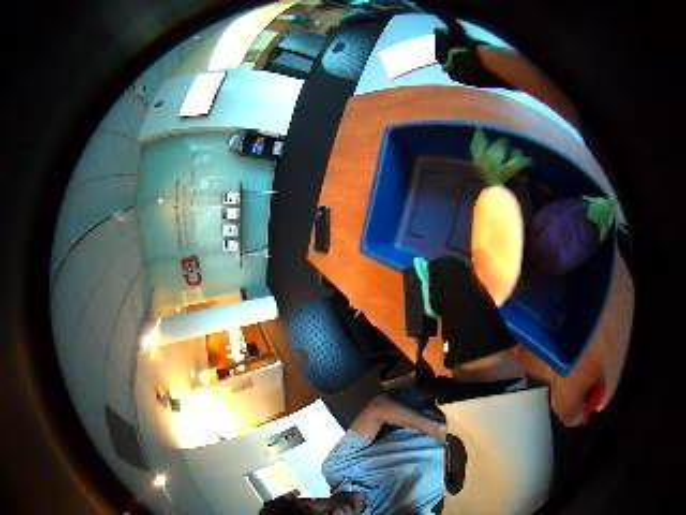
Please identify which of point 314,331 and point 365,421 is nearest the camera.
Point 365,421.

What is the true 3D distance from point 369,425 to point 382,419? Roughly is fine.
About 6 cm.

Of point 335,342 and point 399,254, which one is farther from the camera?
Point 335,342.

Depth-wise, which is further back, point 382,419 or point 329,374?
Point 329,374.

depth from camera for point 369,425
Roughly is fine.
About 50 cm.

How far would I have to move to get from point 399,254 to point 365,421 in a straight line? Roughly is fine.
About 61 cm.

